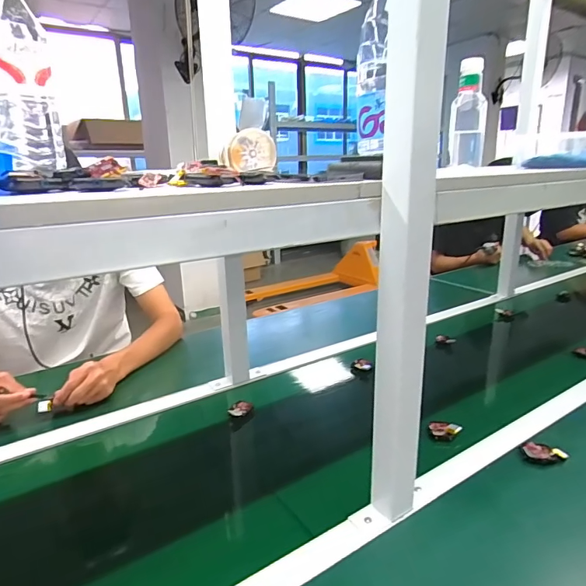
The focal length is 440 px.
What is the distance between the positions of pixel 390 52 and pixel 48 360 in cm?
97.7

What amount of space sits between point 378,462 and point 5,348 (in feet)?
2.85

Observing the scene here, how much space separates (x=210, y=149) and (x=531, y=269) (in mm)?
1442

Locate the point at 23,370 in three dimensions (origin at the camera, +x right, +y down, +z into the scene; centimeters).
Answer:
(-61.5, 17.7, 99.8)

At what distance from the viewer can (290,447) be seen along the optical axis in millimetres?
919

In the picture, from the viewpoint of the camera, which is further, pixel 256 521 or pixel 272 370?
pixel 272 370

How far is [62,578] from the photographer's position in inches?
36.30

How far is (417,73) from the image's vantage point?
40.2 centimetres

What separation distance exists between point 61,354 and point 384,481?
83.3 centimetres

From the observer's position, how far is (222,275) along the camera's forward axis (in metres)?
0.82

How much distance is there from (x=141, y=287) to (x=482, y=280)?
117.3 centimetres

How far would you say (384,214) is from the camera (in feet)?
1.53

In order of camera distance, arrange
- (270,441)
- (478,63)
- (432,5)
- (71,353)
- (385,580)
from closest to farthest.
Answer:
(432,5), (385,580), (478,63), (270,441), (71,353)

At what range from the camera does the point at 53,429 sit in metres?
0.79

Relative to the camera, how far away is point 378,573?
0.48 meters

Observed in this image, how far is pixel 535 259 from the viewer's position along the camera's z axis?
5.704 feet

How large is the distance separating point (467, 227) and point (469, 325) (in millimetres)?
445

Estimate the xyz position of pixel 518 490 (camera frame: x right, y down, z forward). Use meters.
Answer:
(0.305, 0.266, 0.590)

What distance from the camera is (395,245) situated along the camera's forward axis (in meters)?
0.46

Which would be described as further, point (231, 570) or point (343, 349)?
point (343, 349)

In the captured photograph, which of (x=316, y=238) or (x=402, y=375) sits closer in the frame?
(x=316, y=238)

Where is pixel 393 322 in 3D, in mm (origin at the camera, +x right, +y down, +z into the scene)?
(111, 33, 481)

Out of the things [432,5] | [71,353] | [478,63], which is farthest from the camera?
[71,353]
